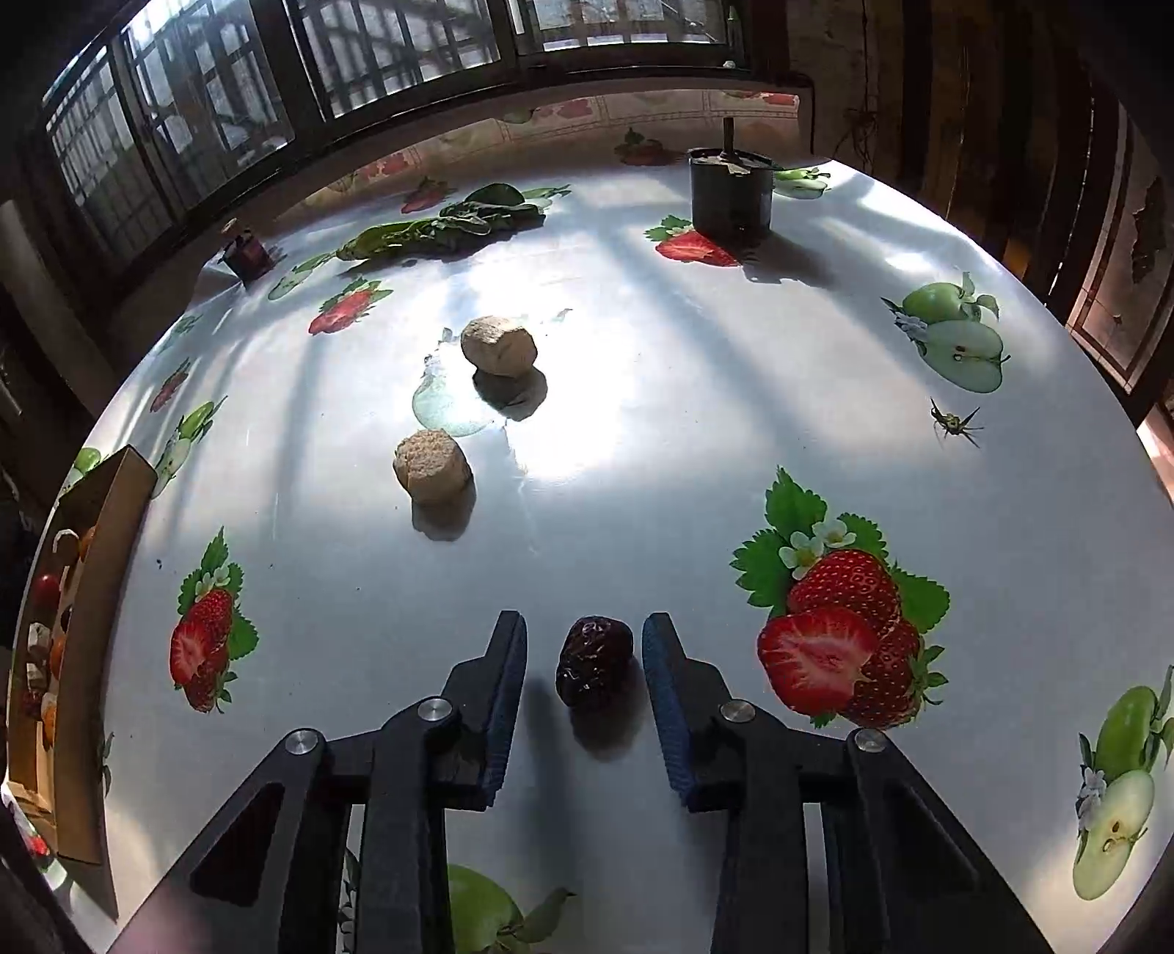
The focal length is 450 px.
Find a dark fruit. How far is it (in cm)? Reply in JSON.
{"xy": [596, 650], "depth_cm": 11.4}
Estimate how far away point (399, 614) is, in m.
0.14
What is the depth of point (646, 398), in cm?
18.2
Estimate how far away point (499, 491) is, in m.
0.17
